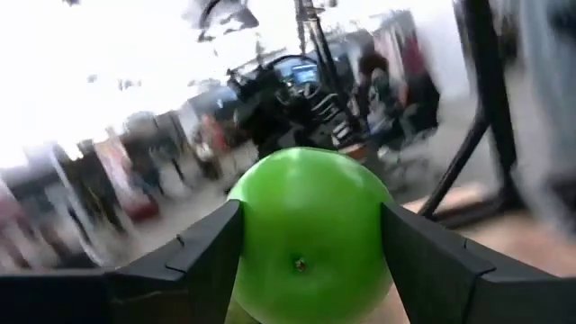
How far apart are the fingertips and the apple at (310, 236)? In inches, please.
0.7
